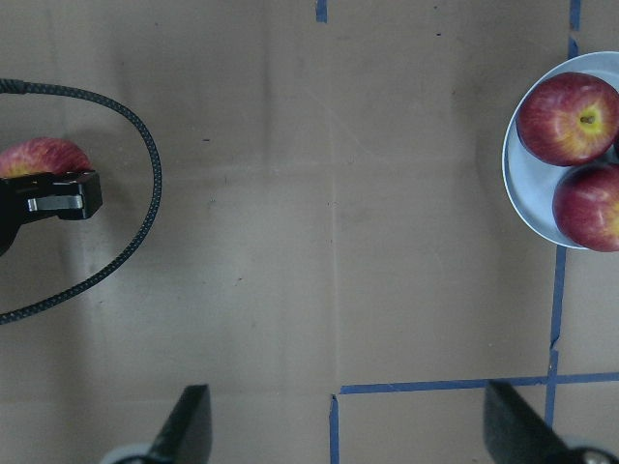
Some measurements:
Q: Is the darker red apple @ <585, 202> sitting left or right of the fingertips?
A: Right, as far as I can tell.
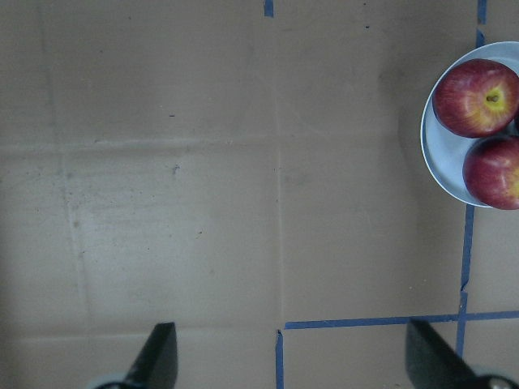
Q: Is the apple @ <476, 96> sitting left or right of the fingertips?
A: Right, as far as I can tell.
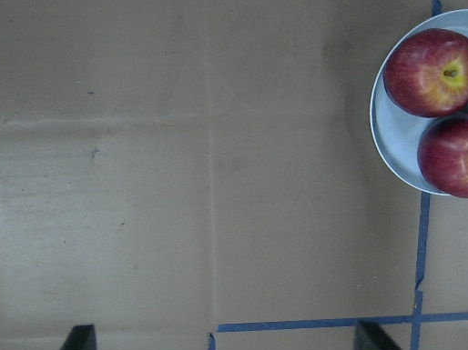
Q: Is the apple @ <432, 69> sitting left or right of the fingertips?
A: Right, as far as I can tell.
